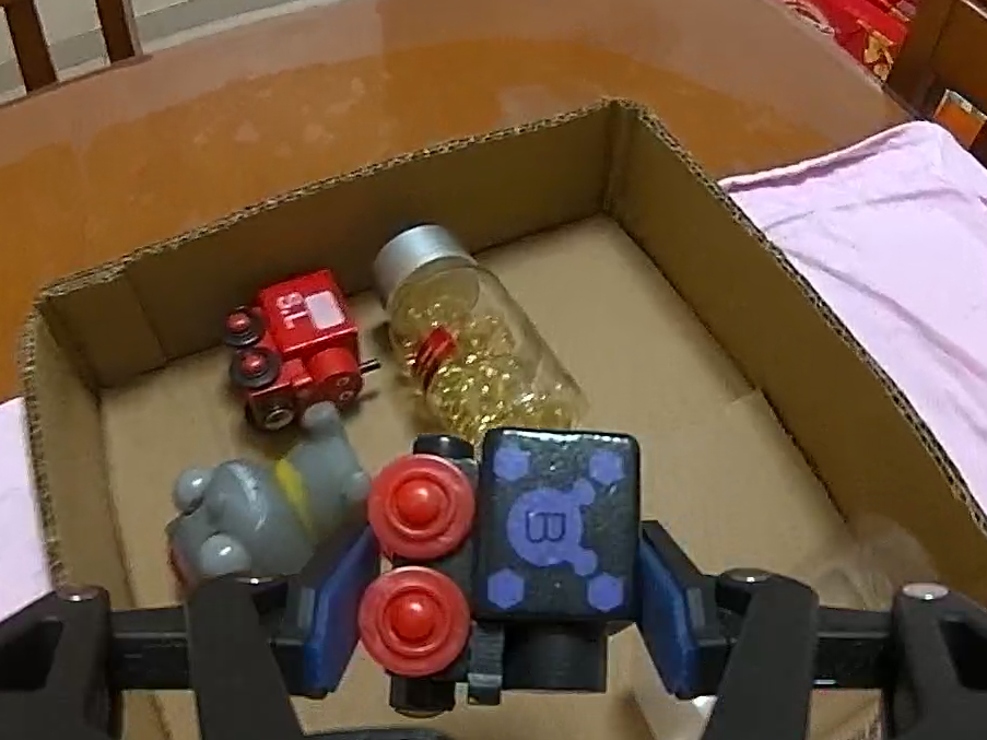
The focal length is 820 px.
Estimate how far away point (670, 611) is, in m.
0.11
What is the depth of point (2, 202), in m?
0.38
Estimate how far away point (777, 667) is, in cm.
7.8
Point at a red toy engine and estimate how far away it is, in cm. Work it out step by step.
Pixel: (296, 349)
Edges: (229, 375), (357, 328)
Span in pixels = sqrt((357 - 229)^2 + (375 - 328)^2) = 136 px
Actual span: about 4.9 cm
Depth = focal length * actual span / span in pixels = 820 * 4.9 / 136 = 29.5 cm
